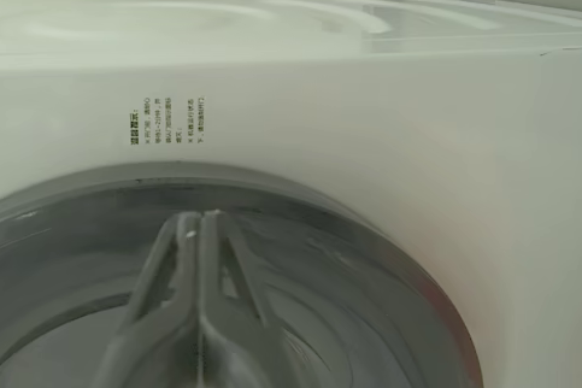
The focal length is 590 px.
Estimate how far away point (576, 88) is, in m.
0.416
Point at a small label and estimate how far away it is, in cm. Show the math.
Location: (169, 117)
Opposite edges: (127, 120), (205, 120)
Size in pixels = 205 - 127 = 78 px
Real size: about 5.0 cm
Depth = focal length * real size / size in pixels = 590 * 5.0 / 78 = 37.8 cm
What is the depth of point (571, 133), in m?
0.427
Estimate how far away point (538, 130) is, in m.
0.423
